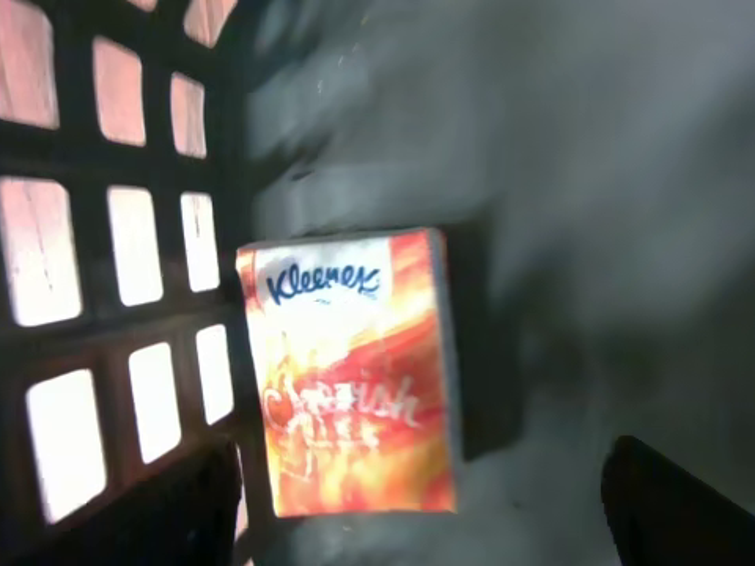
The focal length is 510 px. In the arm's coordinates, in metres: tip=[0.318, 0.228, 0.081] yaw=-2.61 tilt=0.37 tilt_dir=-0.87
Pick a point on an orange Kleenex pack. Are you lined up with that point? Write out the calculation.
Orange Kleenex pack: pixel (351, 370)
Going straight down, the gripper lands at: (421, 409)
Error right in the picture ~ -0.016 m
Error up in the picture ~ 0.010 m
Picture right, in the arm's axes = (cos(yaw), sin(yaw)) = (cos(-2.61), sin(-2.61)) = (-0.862, -0.507)
Picture up, in the arm's axes = (-sin(yaw), cos(yaw)) = (0.507, -0.862)
Move = error right * picture right + error up * picture up = -0.016 * (-0.862, -0.507) + 0.010 * (0.507, -0.862) = (0.019, -0.001) m
Goal = tip + move = (0.318, 0.228) + (0.019, -0.001) = (0.337, 0.227) m
Distance to move = sqrt(0.019**2 + (-0.001)**2) = 0.019 m
Lined up (within 0.02 m)? 0.019 < 0.02, so yes
